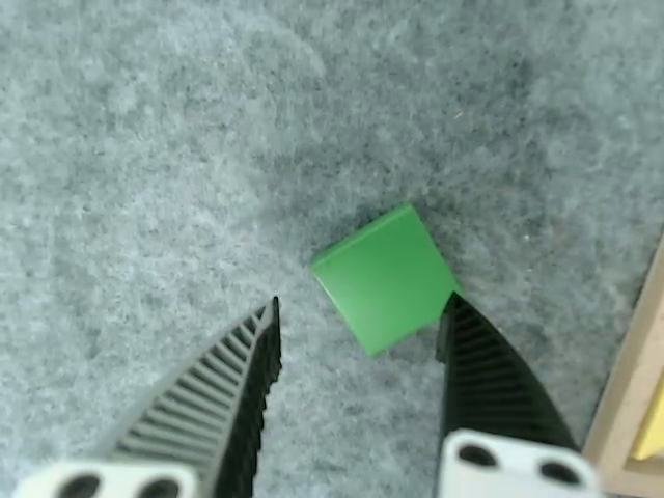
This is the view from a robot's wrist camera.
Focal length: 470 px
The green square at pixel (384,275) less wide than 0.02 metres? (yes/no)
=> no
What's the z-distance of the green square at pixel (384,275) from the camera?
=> Around 14.0 centimetres.
